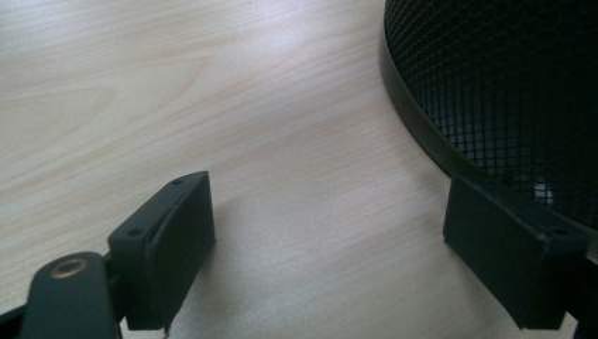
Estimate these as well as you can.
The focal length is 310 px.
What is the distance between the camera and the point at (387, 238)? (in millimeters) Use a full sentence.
The camera is separated from the point at (387, 238) by 114 mm.
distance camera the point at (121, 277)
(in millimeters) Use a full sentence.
In this image, the depth of the point at (121, 277) is roughly 63 mm.
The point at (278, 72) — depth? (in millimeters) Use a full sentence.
From the lens, the point at (278, 72) is about 149 mm away.
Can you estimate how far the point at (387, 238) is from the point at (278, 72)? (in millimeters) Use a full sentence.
The straight-line distance between the point at (278, 72) and the point at (387, 238) is 91 mm.
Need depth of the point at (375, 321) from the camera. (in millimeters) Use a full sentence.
The picture puts the point at (375, 321) at a depth of 102 mm.
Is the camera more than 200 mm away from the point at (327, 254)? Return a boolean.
False
